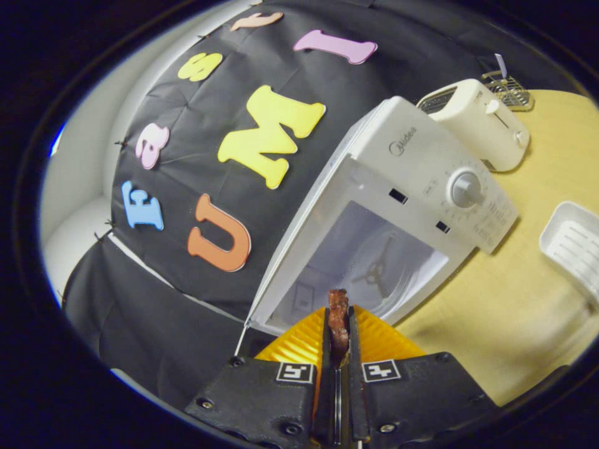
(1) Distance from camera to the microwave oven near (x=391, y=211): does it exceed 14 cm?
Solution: yes
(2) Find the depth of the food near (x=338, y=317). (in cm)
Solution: 11.1 cm, roughly.
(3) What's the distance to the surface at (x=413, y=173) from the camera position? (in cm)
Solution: Around 15.5 cm.
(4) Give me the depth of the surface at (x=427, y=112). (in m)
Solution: Estimated at 0.268 m.
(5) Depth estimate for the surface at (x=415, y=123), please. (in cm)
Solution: The surface at (x=415, y=123) sits about 12.8 cm away.
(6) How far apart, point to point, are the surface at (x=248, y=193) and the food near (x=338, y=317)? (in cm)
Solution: The distance is about 69.1 cm.
